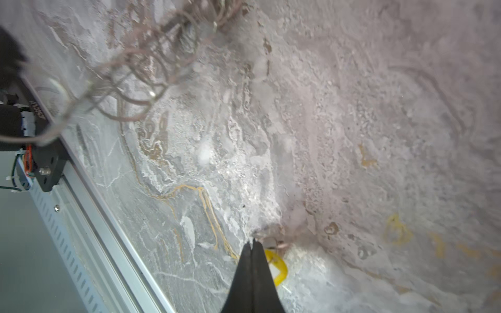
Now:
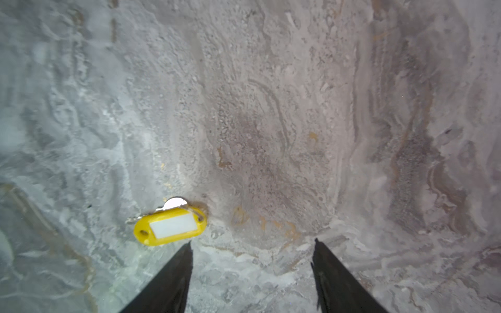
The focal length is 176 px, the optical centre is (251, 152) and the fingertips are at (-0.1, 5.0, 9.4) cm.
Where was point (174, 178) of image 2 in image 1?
[312, 179]
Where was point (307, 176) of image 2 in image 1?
out of view
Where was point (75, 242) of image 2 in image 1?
[231, 240]
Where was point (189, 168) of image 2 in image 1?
[327, 169]
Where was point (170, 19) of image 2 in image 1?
[307, 45]
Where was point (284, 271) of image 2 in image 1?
out of view
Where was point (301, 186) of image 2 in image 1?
out of view
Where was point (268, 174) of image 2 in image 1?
[435, 172]
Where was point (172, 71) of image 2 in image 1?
[310, 82]
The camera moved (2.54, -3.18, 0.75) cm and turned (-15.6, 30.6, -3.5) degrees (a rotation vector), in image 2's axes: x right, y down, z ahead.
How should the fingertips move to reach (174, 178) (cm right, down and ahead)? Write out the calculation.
Match in image 1: (312, 179)
Lens distortion: small
Without the rotation = (312, 179) rotated by (15.6, -30.6, 3.5) degrees = (214, 130)
Shift in y = 130 - 178 = -48 px
Pixels from centre = 130 - 152 = -22 px
Depth = (focal length · move down - pixels from centre · move ahead) / shift = (176 · (-3.18) - (-22) · 0.75) / (-48) = (-559.68 - (-16.5)) / (-48) = -543.18 / (-48) = 11.3 cm
Right of the camera ≈ -5.0 cm
Down from the camera ≈ 1.5 cm
Offset = (right, down, depth) - fingertips = (-5.0, 1.5, 11.3) - (-0.1, 5.0, 9.4) = (-4.9, -3.5, 1.9) cm
Between the fingers? no
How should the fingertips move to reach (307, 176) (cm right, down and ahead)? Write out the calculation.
Match in image 1: out of view, so can't triangulate
Depth ≈ 12.7 cm
Right of the camera = (x - centre x) · depth / focal length = (307 - 251) · 12.7 / 176 = 4.0 cm
Down from the camera = (y - centre y) · depth / focal length = (176 - 152) · 12.7 / 176 = 1.7 cm
Offset = (right, down, depth) - fingertips = (4.0, 1.7, 12.7) - (-0.1, 5.0, 9.4) = (4.1, -3.3, 3.3) cm
Between the fingers? no
